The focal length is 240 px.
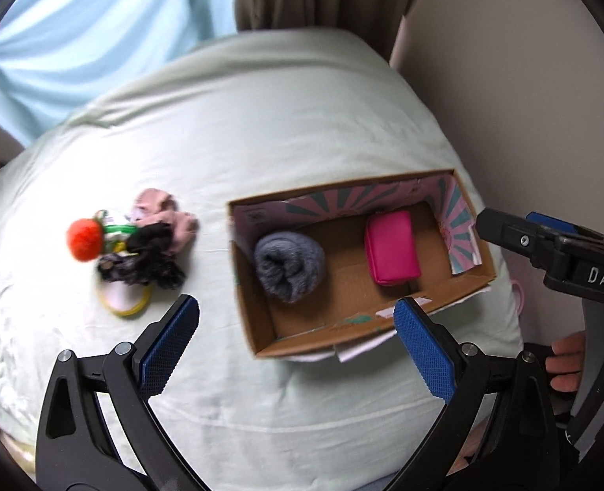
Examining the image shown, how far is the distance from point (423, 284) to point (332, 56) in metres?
0.52

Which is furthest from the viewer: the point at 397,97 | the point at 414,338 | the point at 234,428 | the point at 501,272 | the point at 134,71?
the point at 134,71

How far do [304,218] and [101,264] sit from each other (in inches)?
10.98

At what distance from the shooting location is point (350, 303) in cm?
28.4

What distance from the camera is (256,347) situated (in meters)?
0.20

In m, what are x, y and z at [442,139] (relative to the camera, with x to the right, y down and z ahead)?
(0.285, -0.210, 0.393)

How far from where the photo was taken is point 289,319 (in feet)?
0.90

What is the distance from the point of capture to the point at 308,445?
223 mm

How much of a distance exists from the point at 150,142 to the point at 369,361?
19.76 inches

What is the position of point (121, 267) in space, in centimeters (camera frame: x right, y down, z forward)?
(-22.3, 2.9, 23.9)

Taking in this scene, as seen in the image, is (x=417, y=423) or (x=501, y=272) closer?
(x=417, y=423)

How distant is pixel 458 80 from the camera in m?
0.44

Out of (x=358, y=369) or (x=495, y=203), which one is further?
(x=495, y=203)

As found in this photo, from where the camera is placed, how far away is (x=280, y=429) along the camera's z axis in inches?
9.06

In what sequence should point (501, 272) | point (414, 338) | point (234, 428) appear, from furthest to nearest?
point (501, 272)
point (234, 428)
point (414, 338)

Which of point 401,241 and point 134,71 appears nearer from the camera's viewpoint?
point 401,241

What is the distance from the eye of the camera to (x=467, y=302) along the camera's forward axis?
290 millimetres

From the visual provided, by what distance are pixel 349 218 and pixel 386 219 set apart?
0.168ft

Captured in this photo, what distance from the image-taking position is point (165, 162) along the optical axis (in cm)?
34.2

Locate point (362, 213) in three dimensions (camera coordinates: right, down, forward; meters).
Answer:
(0.082, -0.042, 0.317)

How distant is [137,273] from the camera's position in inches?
9.44

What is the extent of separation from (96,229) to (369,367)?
39.9 centimetres

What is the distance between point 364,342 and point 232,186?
26.8 centimetres
